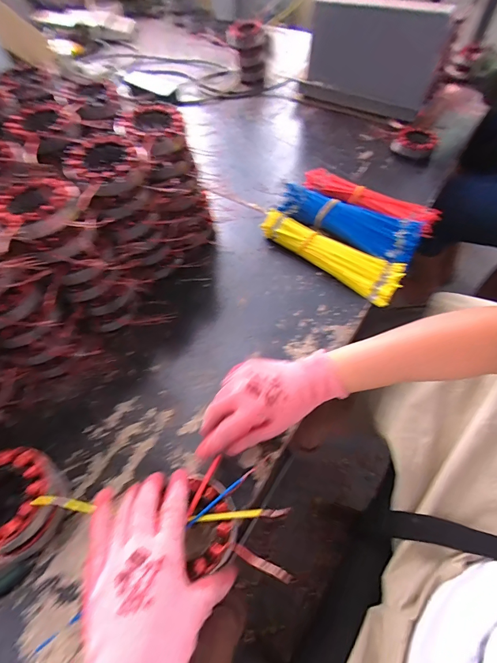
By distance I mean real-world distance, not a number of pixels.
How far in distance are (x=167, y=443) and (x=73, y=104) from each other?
0.475 m

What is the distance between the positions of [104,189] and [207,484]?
0.355 m

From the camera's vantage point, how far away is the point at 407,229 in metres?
0.544

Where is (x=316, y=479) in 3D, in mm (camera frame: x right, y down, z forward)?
(172, 377, 887)

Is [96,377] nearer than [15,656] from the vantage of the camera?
No

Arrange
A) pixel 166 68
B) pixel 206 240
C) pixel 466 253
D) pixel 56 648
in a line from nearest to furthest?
pixel 56 648 < pixel 206 240 < pixel 166 68 < pixel 466 253

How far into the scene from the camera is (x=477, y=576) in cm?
35.9

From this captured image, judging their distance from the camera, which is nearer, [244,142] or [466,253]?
[244,142]

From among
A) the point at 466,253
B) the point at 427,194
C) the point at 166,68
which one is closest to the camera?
the point at 427,194

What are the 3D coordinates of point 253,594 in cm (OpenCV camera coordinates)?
(1.2, 56.6, 75.2)

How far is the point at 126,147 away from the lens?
16.78 inches

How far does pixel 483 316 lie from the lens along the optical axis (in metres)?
0.354

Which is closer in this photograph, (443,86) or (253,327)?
(253,327)

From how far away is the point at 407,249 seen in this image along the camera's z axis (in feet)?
1.765

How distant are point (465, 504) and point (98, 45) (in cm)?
147.1

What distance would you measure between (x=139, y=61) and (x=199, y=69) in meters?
0.168

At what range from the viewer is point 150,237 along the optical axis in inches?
18.88

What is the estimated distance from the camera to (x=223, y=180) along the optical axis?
0.664 m

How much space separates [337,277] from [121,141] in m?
0.345

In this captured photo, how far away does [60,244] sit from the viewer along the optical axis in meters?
0.384

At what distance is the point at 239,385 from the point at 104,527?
16.7 centimetres

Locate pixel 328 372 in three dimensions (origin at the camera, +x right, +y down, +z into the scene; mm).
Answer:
(85, 43, 370)

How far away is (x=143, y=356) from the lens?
474mm
